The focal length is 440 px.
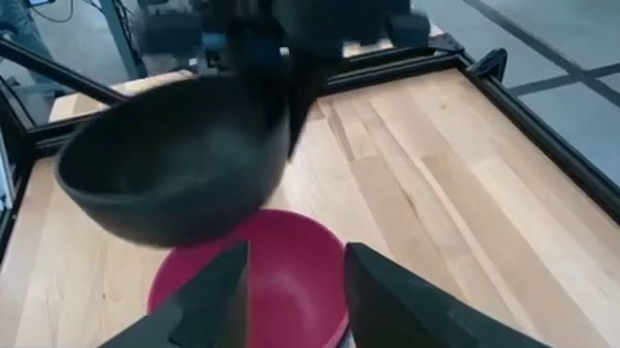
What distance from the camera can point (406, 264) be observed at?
0.48m

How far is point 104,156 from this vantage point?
30.1cm

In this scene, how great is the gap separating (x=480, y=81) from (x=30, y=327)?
2.324ft

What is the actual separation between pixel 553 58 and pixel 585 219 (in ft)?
7.46

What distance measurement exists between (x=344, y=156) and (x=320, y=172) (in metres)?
0.05

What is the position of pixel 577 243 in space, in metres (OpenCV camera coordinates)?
(0.283, 0.075, 0.489)

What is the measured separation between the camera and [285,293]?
36.4 centimetres

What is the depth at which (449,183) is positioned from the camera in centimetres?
57.0

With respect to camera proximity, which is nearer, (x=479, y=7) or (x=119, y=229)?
(x=119, y=229)

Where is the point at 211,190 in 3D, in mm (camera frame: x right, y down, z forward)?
(-53, 9, 226)

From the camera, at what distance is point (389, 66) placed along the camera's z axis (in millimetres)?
763

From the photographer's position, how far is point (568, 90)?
221.7 cm

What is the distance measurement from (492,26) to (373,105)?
2.46 metres

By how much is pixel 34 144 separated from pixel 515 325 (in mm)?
731

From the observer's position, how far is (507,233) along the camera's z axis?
505 millimetres

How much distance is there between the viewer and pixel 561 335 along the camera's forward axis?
1.364ft

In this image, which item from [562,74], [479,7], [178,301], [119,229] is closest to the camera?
[178,301]

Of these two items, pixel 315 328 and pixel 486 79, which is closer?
pixel 315 328

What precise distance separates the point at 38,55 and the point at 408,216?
556 millimetres

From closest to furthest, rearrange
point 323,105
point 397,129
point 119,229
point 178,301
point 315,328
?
point 178,301
point 119,229
point 315,328
point 397,129
point 323,105

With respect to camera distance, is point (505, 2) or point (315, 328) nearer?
point (315, 328)

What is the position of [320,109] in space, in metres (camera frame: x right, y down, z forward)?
(0.015, -0.104, 0.711)

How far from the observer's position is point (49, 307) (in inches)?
18.37
